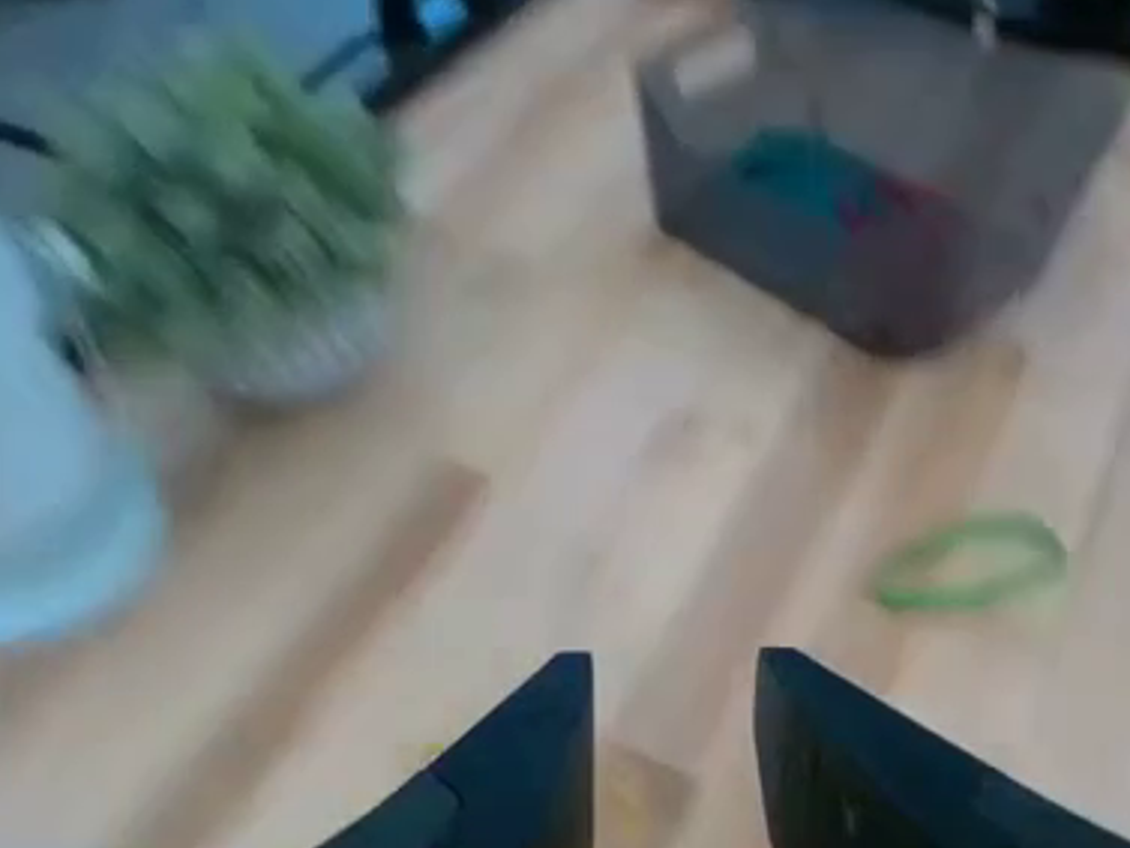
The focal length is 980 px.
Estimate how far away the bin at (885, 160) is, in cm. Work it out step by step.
Real size: about 20.4 cm
Edge pixels: (689, 50), (1054, 245)
Apparent size = sqrt((1054 - 689)^2 + (245 - 50)^2) = 414 px
Depth = focal length * real size / apparent size = 980 * 20.4 / 414 = 48.3 cm
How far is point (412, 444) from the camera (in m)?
0.421
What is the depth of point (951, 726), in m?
0.322
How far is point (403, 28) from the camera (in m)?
0.694
